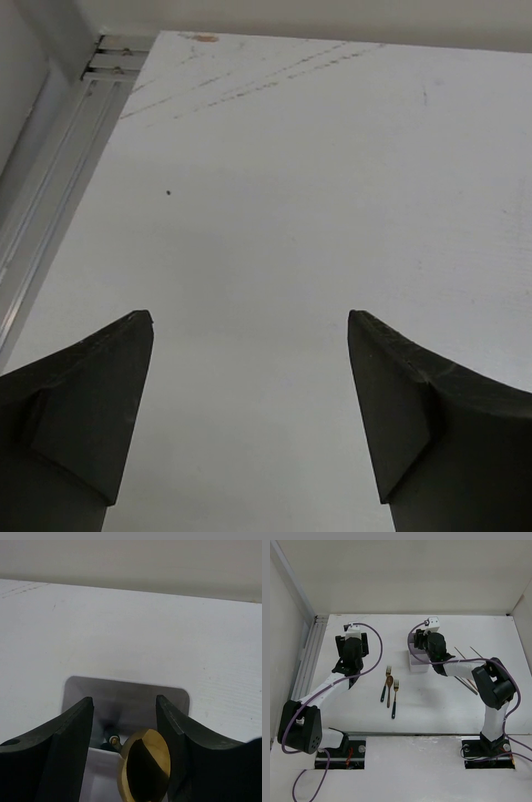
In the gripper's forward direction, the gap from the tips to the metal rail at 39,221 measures 0.218m.
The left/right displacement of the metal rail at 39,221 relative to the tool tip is 0.210m left.
